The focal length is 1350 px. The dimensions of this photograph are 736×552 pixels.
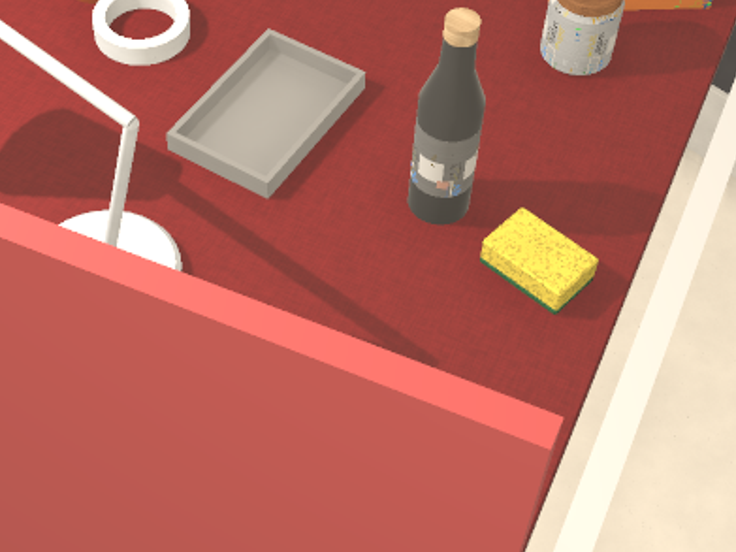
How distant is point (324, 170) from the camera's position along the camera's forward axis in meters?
1.34

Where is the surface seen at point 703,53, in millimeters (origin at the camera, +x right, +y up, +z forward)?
(359, 238, 1465)

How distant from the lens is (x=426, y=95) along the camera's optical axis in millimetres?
1195

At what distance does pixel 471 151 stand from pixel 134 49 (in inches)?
15.58

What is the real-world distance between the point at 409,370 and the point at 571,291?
0.60 meters

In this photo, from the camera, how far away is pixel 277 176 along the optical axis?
130.7 cm

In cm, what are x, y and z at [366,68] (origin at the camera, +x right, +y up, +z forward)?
(-0.2, 21.9, 142.9)

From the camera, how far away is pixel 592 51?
1403mm

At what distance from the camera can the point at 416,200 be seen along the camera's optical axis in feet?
4.23

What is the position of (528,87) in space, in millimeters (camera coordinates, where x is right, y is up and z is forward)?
(167, 197, 1422)

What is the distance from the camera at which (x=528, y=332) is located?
1.23 meters

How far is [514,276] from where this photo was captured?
124.7 centimetres

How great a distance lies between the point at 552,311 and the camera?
123.9 cm

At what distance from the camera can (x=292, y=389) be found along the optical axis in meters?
0.69
